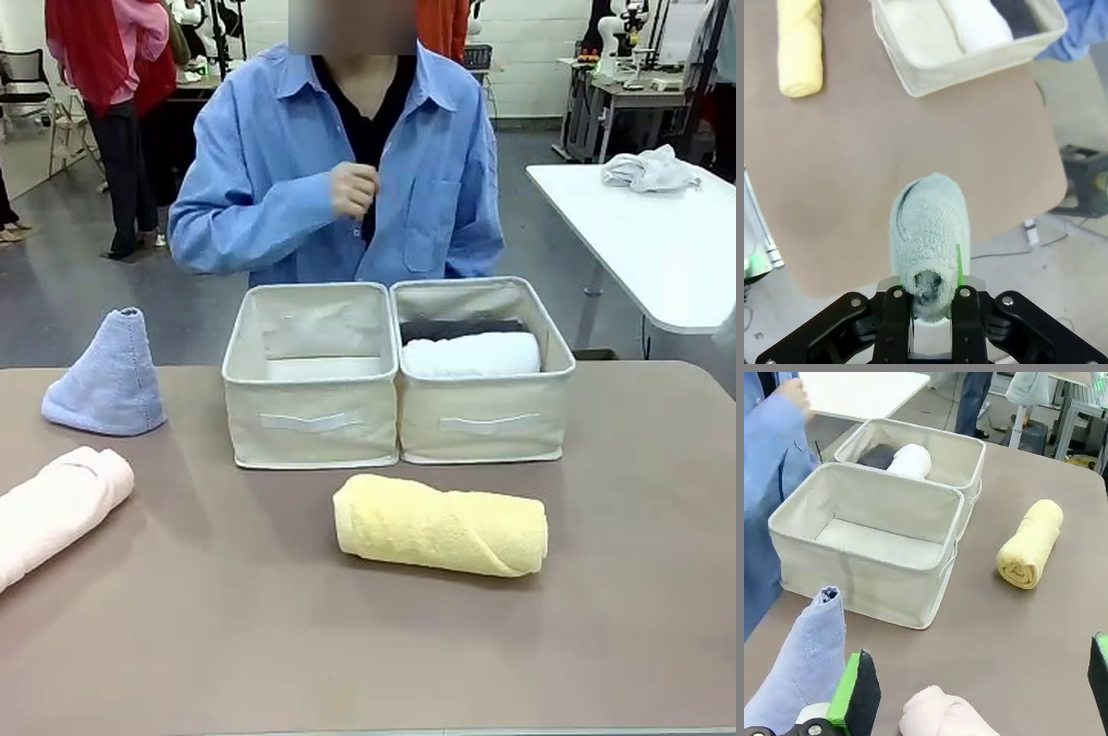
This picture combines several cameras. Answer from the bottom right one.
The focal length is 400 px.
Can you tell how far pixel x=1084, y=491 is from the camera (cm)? 101.6
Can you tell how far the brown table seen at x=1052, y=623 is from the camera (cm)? 67.0
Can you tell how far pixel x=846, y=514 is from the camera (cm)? 79.6
